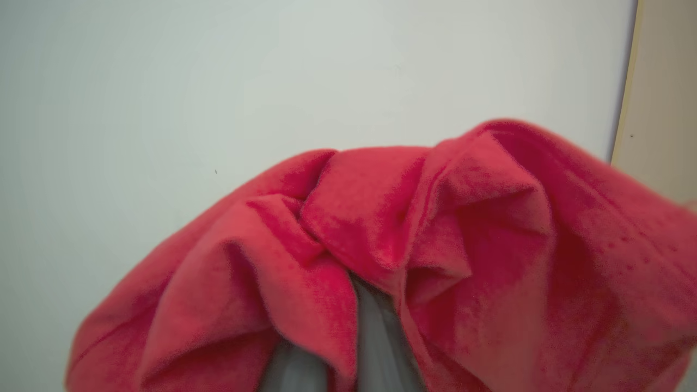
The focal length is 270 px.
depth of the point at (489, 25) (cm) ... 65.4
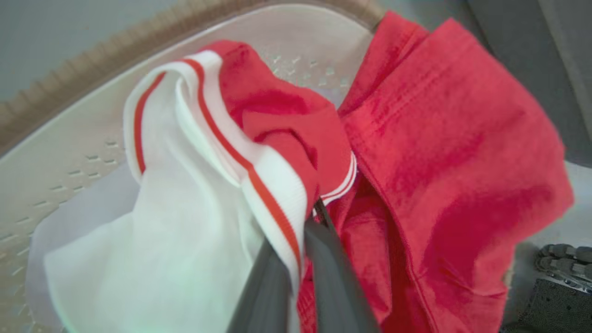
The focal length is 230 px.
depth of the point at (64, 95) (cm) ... 9.0
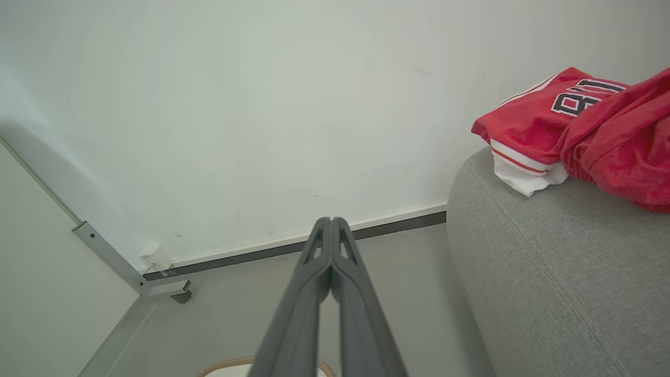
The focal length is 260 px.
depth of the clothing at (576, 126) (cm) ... 22.5
